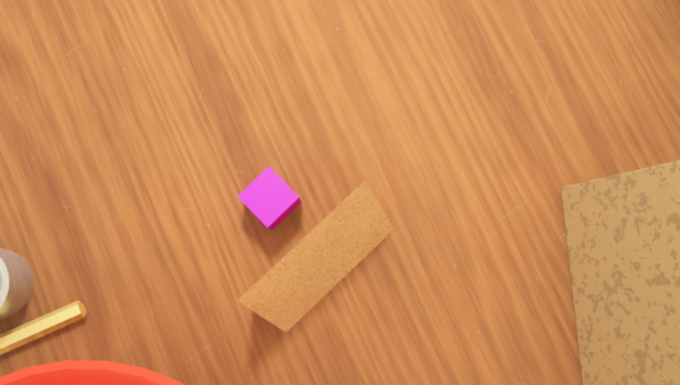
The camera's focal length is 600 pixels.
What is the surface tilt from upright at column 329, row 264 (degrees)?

28°

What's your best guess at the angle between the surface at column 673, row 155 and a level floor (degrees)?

0°

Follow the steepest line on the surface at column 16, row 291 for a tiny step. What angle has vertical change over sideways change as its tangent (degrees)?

87°

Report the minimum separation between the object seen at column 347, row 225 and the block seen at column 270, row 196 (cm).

1.7 centimeters

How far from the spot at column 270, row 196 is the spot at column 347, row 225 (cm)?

3.9 centimeters

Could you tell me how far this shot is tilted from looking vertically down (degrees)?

8°

